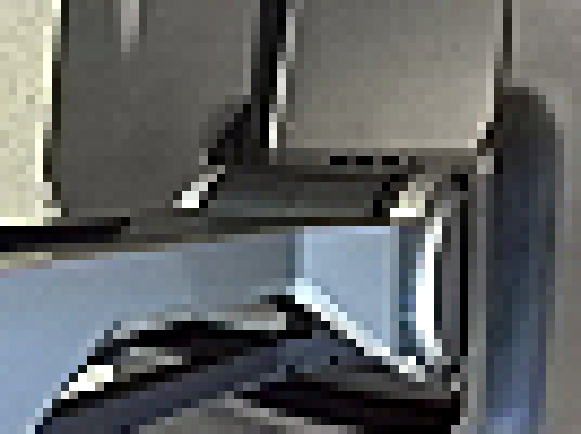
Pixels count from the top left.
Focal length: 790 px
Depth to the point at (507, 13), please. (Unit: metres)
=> 0.497 m
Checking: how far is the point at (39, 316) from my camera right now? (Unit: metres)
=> 0.218 m
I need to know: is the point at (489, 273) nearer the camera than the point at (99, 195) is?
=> yes
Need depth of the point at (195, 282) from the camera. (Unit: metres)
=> 0.280 m
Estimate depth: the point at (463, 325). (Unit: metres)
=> 0.430 m
